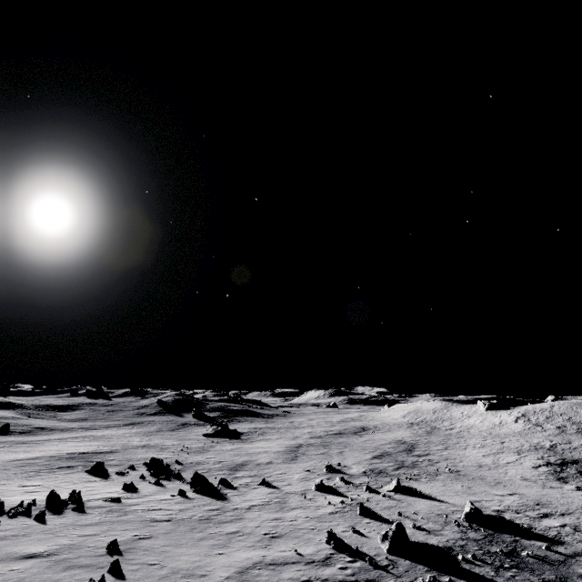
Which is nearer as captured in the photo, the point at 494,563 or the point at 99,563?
the point at 99,563

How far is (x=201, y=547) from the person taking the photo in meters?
13.7

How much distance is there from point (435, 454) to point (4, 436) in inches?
3012

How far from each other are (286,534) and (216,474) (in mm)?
18191

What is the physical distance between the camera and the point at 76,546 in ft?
41.8

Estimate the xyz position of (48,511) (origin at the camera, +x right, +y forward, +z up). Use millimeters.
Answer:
(-14587, 17516, -13274)

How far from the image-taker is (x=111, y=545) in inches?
504

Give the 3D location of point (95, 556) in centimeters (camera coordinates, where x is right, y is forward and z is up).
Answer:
(-795, 1186, -1084)

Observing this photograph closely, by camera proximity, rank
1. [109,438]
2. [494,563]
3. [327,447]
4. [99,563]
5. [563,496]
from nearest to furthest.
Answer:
1. [99,563]
2. [494,563]
3. [563,496]
4. [327,447]
5. [109,438]

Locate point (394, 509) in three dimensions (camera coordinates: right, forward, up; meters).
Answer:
(7.45, 21.00, -15.78)

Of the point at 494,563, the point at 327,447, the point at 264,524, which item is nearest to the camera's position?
the point at 494,563

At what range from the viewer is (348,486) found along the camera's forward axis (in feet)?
87.2

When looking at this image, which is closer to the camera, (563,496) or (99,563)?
(99,563)

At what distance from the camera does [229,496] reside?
23.6m

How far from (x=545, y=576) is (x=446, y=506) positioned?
9.07 metres

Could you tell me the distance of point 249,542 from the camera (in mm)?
14789

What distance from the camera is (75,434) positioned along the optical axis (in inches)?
2434

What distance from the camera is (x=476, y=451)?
4281 cm

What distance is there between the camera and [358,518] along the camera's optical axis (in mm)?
19156

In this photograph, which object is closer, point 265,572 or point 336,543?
point 265,572

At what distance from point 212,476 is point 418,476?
2159 centimetres

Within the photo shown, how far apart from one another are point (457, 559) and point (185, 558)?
13.0 metres

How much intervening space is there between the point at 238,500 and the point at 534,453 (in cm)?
4235
